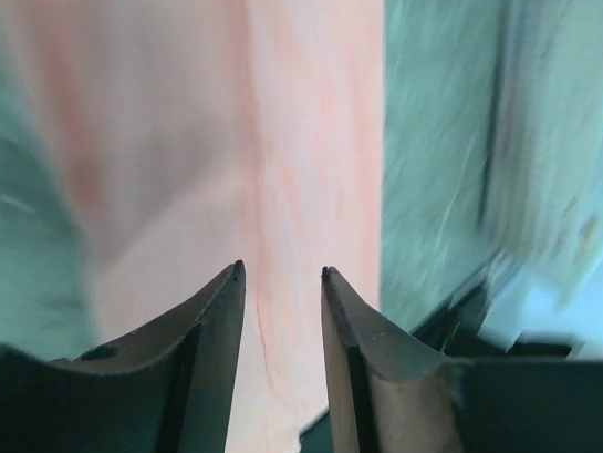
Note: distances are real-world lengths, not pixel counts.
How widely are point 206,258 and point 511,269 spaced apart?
1.678 ft

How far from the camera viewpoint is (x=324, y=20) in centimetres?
24.7

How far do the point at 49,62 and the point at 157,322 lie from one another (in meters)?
0.123

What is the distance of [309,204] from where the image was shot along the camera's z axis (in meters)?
0.283

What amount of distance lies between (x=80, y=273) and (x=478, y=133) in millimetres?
379

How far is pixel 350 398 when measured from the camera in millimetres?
69

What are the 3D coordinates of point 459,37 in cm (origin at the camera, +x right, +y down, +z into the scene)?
(13.0, -15.6, 35.4)

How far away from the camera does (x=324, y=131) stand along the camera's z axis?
10.77 inches

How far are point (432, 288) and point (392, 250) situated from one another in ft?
0.351

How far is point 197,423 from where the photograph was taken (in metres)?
0.087

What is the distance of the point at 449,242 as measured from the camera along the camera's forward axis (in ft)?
1.483

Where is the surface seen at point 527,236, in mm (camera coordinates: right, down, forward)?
(227, 10, 434)

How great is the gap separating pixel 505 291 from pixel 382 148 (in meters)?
0.406

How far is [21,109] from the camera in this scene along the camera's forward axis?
158 mm

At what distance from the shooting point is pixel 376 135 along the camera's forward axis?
1.028 ft

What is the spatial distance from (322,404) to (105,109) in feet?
0.960

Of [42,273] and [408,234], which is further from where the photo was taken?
[408,234]

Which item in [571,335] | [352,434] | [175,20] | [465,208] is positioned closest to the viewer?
[352,434]

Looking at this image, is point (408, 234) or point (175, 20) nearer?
point (175, 20)

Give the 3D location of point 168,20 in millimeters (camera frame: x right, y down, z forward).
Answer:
(-58, -90, 187)

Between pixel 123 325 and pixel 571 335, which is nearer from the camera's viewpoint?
pixel 123 325

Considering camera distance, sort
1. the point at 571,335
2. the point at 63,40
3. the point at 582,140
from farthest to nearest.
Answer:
the point at 571,335
the point at 582,140
the point at 63,40

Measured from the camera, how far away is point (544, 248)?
1.383 feet
